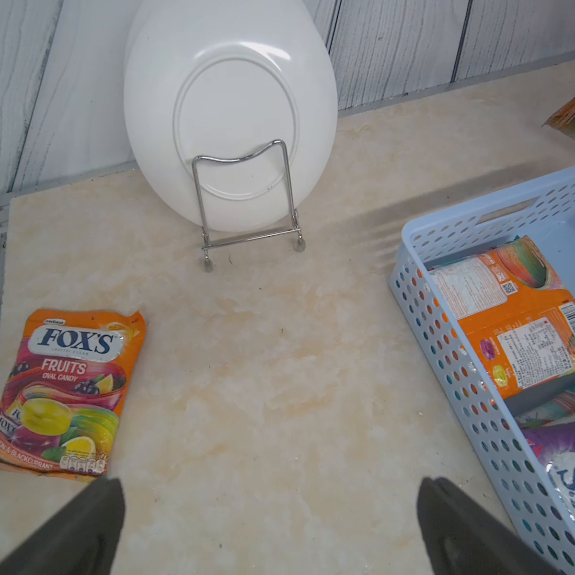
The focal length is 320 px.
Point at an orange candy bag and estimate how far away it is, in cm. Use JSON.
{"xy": [52, 432], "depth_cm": 29.8}
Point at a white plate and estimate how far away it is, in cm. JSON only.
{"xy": [228, 66], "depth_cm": 25.8}
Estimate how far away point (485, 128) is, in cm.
44.5
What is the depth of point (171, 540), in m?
0.281
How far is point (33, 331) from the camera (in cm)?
33.9
